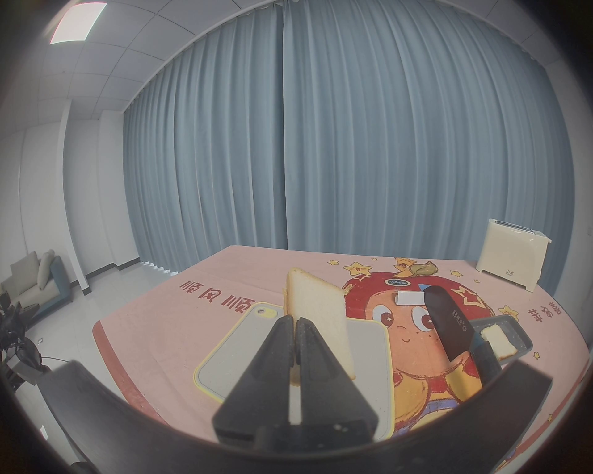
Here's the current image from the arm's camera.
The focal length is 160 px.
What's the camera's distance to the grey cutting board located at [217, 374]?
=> Somewhere near 16.5 centimetres.
